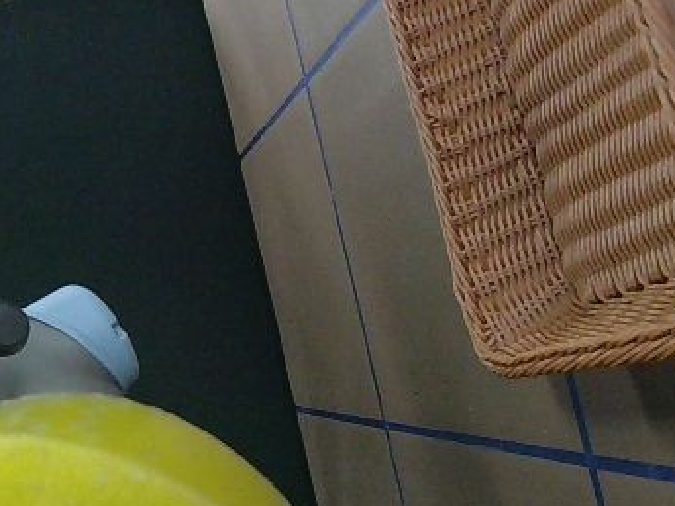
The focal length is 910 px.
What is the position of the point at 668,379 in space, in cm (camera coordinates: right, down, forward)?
(18.7, 7.2, 54.1)

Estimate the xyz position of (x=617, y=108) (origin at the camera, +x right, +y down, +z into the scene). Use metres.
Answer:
(0.153, -0.080, 0.523)

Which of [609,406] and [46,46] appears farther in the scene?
[46,46]

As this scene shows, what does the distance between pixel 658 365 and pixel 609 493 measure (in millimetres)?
120

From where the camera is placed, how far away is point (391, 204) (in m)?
0.878

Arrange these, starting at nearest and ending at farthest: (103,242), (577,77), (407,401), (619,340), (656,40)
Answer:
1. (656,40)
2. (619,340)
3. (577,77)
4. (407,401)
5. (103,242)

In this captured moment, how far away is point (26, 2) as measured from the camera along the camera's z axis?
4.498 feet

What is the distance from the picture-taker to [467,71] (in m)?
0.620

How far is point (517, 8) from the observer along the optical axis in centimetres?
59.0

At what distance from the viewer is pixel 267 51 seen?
45.60 inches

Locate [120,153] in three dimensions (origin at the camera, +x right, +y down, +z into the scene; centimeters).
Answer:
(-33.5, -15.4, 137.8)

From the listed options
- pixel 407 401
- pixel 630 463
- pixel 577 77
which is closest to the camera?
pixel 577 77

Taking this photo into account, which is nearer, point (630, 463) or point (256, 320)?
point (630, 463)

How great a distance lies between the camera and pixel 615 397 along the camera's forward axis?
0.593 meters

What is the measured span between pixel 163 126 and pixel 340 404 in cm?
53.6

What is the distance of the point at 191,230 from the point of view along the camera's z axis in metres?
1.391

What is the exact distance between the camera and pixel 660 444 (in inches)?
21.99

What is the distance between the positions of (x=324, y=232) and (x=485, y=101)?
48.7 centimetres

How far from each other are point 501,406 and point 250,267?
0.721m

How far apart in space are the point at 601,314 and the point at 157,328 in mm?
921

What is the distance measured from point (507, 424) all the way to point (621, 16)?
1.162ft

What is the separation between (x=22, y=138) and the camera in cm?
134.0

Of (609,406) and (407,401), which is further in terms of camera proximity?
(407,401)
